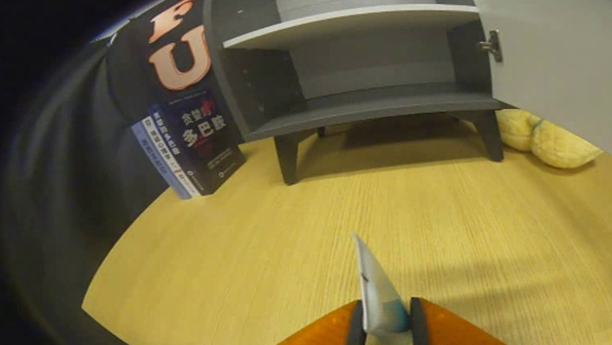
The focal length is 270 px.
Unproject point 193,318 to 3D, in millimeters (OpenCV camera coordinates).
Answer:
(-123, 149, 208)

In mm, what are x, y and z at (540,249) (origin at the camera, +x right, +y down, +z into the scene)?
(185, 65, 143)

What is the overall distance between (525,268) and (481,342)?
12.2 cm

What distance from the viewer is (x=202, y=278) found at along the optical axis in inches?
10.11

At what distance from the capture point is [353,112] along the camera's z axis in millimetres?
308

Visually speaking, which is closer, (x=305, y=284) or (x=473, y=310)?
(x=473, y=310)

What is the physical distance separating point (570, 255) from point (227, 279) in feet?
1.054

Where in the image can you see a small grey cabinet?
(365, 67)

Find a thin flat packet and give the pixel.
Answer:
(375, 287)

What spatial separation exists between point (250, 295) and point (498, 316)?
20.4cm

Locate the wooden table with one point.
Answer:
(430, 238)

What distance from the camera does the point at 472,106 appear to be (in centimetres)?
26.4

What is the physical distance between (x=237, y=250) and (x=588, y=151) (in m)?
0.432

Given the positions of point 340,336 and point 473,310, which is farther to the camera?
point 473,310

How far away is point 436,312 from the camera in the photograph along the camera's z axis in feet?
0.321

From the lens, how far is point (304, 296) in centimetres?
19.6

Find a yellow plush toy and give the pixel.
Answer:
(548, 141)

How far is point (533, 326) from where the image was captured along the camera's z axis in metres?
0.093

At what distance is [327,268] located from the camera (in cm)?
21.8

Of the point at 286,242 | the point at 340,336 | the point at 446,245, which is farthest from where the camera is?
the point at 286,242

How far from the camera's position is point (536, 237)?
0.509 feet
